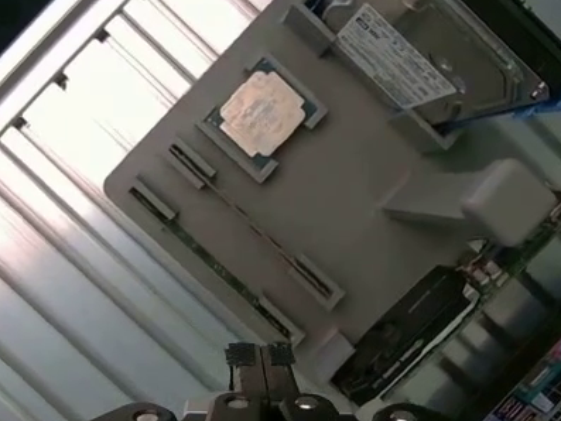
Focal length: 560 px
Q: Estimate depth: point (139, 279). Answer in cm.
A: 36.6 cm.
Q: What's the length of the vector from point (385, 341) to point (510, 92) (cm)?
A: 15.3 cm.
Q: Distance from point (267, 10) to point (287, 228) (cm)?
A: 14.2 cm.
